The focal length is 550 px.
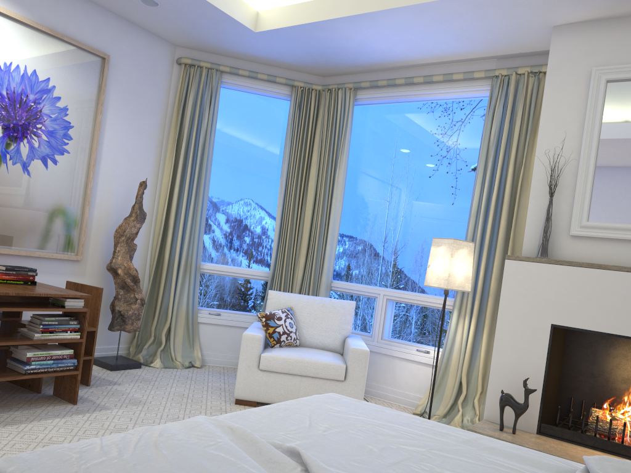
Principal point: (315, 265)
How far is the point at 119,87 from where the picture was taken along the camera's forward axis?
3963mm

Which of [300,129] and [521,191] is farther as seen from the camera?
[300,129]

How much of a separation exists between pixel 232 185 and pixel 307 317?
1.42 m

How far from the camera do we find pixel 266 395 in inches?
133

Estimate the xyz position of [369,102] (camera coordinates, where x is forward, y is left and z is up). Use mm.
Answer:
(4378, -433, 1310)

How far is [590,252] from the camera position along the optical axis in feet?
9.82

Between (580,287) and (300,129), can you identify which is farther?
(300,129)

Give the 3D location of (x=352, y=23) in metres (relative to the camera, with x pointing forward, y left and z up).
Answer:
(3.51, -0.24, 1.56)

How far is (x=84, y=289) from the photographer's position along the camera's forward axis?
135 inches

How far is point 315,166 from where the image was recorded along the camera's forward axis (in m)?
4.49

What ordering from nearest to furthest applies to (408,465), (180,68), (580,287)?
1. (408,465)
2. (580,287)
3. (180,68)

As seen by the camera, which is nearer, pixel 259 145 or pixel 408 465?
pixel 408 465

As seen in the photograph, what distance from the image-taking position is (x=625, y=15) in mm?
2973

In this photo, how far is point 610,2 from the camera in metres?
2.86

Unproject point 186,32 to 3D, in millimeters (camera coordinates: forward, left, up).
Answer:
(4028, 953, 1724)

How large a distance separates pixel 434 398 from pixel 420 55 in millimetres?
2407

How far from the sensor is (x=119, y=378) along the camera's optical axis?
364 centimetres

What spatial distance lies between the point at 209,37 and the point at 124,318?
216 cm

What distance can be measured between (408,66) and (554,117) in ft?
4.40

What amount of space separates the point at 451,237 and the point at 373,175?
83 centimetres

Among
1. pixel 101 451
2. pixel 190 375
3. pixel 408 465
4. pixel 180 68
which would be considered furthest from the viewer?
pixel 180 68

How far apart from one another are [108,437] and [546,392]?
263 cm

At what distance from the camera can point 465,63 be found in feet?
12.8
